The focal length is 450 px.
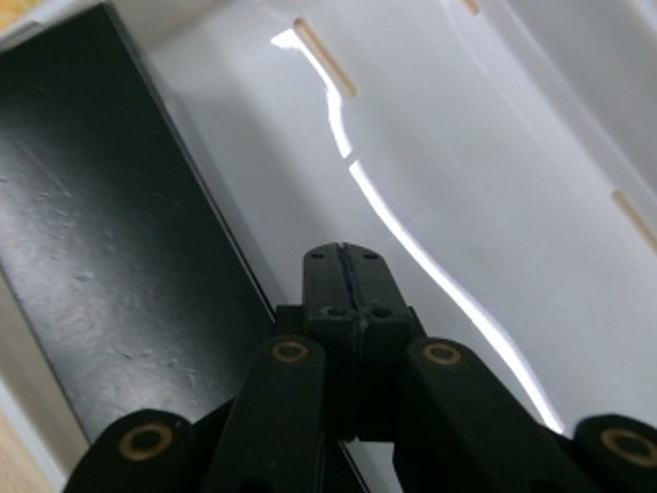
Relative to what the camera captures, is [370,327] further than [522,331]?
No

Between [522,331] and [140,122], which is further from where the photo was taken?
[522,331]

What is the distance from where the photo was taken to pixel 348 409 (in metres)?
0.078

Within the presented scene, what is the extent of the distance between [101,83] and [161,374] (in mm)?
75

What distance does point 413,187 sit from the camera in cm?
16.1

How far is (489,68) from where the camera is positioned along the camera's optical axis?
0.546 ft

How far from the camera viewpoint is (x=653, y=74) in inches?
5.56

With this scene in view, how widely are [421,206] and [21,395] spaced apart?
0.135m

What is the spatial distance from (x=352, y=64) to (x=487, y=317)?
4.01 inches

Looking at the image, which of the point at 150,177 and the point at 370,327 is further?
the point at 150,177

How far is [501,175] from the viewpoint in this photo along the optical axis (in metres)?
0.164

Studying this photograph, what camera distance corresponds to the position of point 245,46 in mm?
158

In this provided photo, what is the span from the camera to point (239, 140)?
0.512 ft

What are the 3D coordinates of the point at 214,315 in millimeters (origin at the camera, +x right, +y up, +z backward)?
(-28, -17, -108)

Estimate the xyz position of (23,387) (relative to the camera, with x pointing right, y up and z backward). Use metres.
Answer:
(-0.082, -0.038, -0.113)

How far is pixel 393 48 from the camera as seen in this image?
164 millimetres
